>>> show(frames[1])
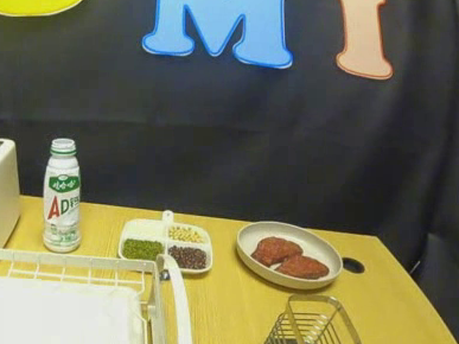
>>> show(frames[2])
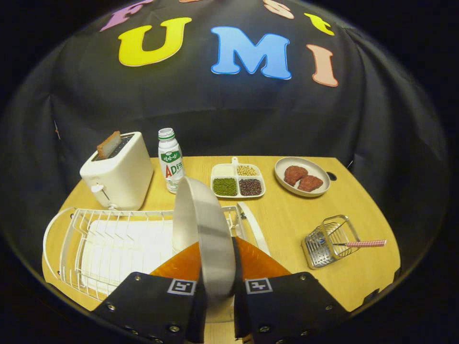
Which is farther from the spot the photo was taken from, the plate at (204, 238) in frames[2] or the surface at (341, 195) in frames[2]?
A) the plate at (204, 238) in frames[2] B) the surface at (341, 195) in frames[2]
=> B)
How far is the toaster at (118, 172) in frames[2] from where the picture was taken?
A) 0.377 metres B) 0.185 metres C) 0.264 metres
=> C)
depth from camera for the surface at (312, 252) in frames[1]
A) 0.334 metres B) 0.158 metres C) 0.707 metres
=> C)
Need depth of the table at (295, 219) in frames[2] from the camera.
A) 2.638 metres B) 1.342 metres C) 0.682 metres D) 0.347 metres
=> D)
